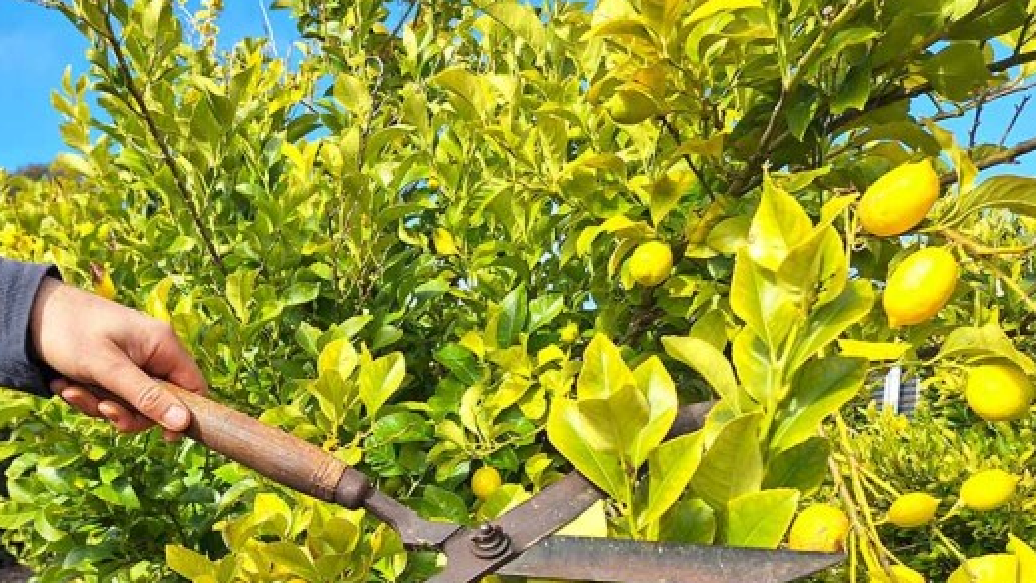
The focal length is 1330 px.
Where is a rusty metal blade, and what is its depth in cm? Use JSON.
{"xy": [669, 566], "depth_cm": 89.5}
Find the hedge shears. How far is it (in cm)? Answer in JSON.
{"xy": [460, 554], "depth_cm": 107.3}
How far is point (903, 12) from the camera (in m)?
1.06
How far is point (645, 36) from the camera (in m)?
1.09
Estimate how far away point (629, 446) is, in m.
0.89
